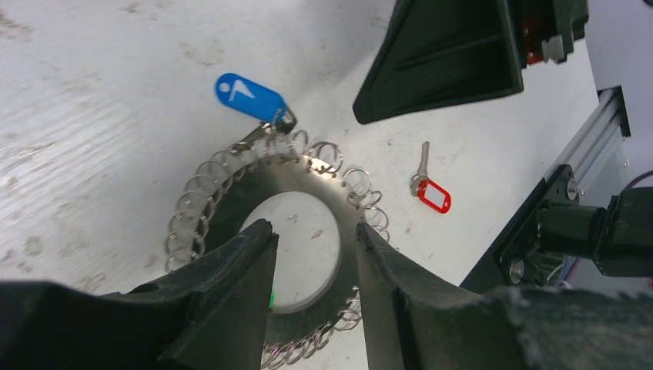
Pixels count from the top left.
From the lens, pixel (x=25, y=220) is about 16 cm away.
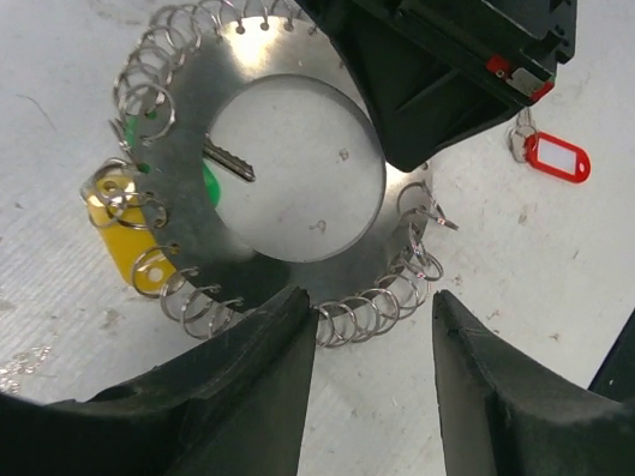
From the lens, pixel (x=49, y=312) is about 21 cm away.
